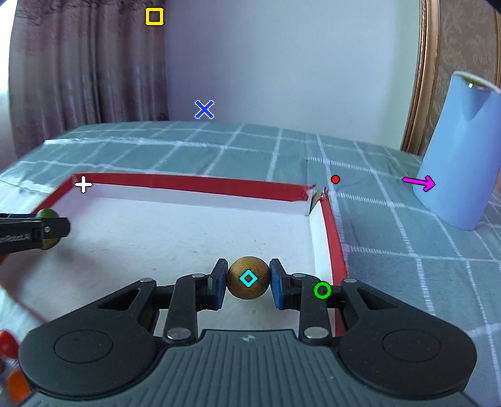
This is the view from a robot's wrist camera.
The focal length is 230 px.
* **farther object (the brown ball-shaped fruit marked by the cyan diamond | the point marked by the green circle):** The brown ball-shaped fruit marked by the cyan diamond
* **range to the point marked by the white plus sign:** 26.0 centimetres
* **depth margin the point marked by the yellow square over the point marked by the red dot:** 53.7 centimetres
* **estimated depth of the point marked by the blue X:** 114.3 centimetres
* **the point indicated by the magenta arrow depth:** 28.4 centimetres
